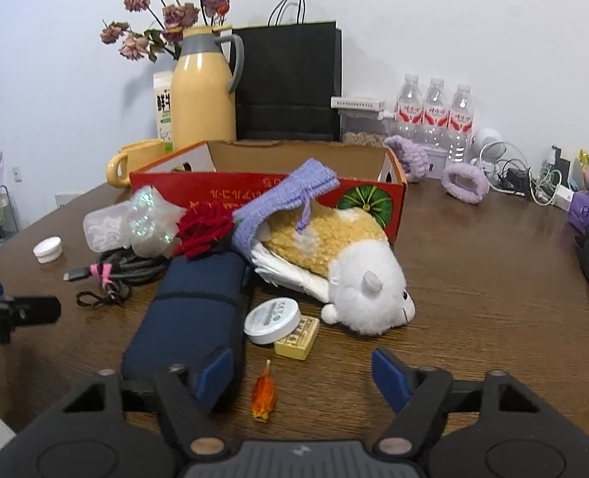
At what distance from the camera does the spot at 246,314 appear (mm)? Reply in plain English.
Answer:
The spot at 246,314 is at a depth of 219 millimetres.
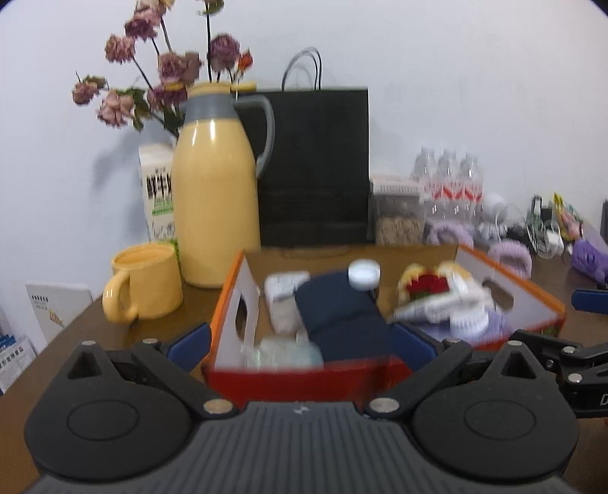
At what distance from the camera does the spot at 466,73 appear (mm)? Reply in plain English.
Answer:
The spot at 466,73 is at a depth of 525 millimetres.
